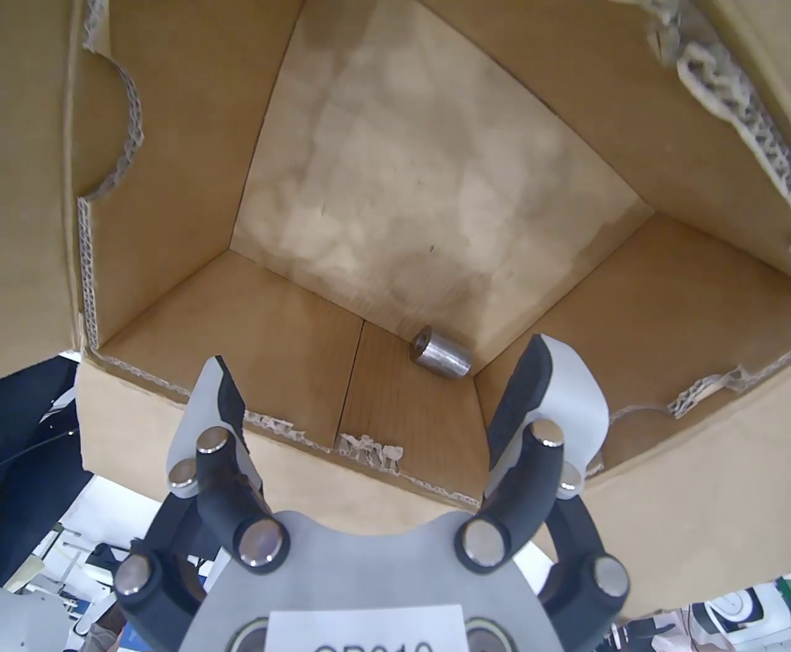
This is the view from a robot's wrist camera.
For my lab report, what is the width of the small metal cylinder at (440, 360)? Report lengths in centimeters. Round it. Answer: 4 cm
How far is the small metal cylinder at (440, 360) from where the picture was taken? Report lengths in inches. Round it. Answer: 11 in
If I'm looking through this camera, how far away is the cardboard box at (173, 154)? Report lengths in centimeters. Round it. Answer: 14 cm
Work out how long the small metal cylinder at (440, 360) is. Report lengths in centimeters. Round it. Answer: 6 cm
